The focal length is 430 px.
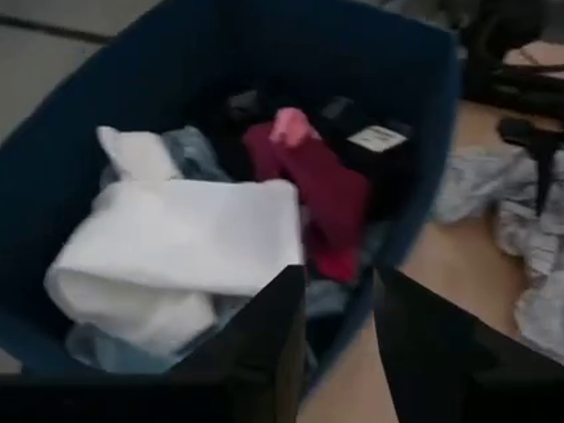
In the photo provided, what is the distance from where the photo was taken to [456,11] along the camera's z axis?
763 mm

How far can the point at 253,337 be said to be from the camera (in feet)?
0.23

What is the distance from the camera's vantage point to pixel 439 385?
6.7 cm

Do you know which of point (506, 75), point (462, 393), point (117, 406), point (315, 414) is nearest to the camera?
point (117, 406)

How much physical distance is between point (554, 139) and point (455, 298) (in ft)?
0.70

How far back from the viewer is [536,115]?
65.3 centimetres

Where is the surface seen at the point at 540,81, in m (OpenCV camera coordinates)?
(0.411, -0.206, 0.659)

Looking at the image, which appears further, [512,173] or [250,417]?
[512,173]

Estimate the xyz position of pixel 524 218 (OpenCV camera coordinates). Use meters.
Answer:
(0.292, 0.009, 0.502)

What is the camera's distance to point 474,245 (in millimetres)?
548

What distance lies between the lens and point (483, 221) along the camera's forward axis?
565 mm

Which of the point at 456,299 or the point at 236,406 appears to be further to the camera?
the point at 456,299

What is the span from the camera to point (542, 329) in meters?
0.46

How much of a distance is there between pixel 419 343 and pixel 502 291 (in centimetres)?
50.8

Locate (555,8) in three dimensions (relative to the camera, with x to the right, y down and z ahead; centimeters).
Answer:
(36.4, -27.0, 55.2)

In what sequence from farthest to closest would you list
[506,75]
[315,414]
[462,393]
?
1. [506,75]
2. [315,414]
3. [462,393]

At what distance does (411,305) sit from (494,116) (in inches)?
26.81

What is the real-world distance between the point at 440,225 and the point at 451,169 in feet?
0.28

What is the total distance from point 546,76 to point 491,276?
36.7cm

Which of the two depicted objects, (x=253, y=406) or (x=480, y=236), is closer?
(x=253, y=406)

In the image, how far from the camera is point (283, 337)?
6.9 centimetres

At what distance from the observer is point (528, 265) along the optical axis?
49.4 cm

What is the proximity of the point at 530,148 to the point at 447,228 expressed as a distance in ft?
0.48
